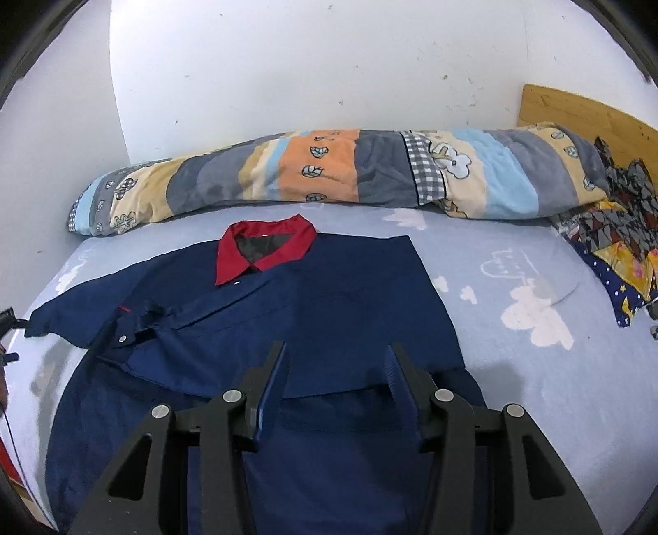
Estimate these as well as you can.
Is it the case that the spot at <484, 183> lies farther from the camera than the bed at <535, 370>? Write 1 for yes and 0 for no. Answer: 1
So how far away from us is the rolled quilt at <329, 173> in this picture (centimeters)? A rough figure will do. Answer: That's 47 cm.
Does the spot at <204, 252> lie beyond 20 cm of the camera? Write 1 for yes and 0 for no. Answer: 1
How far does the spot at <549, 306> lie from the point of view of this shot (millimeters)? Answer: Approximately 270 mm.
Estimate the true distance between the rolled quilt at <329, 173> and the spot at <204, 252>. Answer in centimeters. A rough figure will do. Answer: approx 28 cm
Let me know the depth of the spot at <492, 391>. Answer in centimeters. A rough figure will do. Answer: The camera is 20 cm from the spot at <492, 391>.
